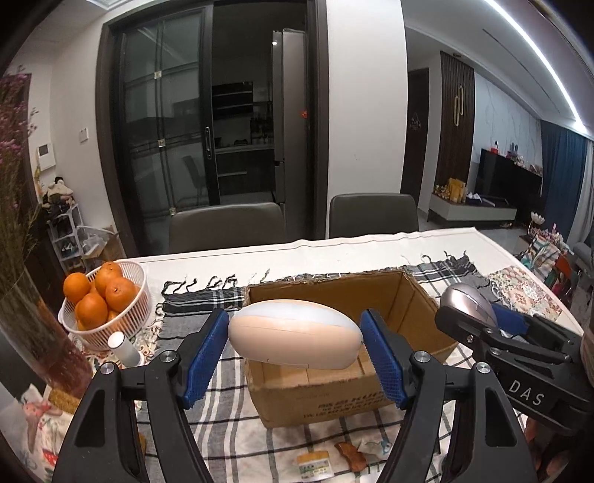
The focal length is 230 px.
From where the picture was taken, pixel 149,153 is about 1.2m away.
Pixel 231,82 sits 2.6m from the camera.
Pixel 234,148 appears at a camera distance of 3.0m.
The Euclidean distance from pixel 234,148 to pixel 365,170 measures 2.3m.
